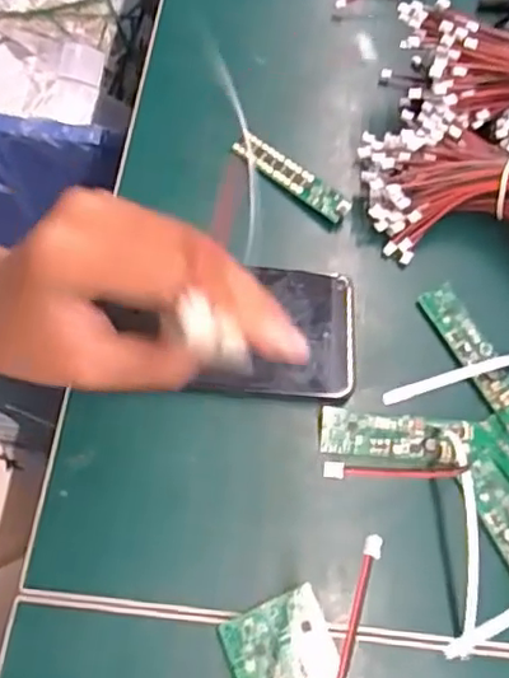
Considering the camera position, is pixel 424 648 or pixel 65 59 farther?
pixel 65 59

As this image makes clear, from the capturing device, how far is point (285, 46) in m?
0.47

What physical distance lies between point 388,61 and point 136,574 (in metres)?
0.35

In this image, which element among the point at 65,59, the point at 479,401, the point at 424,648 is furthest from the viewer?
the point at 65,59

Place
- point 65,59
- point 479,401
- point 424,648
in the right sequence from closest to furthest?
1. point 424,648
2. point 479,401
3. point 65,59

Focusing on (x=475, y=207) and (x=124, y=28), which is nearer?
(x=475, y=207)

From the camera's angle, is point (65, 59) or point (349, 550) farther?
point (65, 59)

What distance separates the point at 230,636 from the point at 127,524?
6.6cm

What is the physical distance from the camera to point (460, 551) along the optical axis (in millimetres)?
367

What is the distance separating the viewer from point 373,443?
377 millimetres

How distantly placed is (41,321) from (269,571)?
6.69 inches

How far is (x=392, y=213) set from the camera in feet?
1.33

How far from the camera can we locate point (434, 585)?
362 mm

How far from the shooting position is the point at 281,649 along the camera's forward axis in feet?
1.10

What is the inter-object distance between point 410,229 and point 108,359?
0.22 metres

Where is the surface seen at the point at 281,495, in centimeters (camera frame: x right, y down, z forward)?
(1.3, 7.3, 35.8)

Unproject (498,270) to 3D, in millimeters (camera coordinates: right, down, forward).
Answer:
(142, -41, 416)

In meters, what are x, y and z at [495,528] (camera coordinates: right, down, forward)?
(0.117, 0.090, 0.364)

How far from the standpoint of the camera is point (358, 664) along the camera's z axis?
0.34 m

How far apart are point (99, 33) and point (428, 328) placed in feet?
2.06

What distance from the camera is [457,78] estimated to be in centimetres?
40.4

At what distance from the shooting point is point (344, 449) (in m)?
0.37

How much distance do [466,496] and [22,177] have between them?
1.511 feet
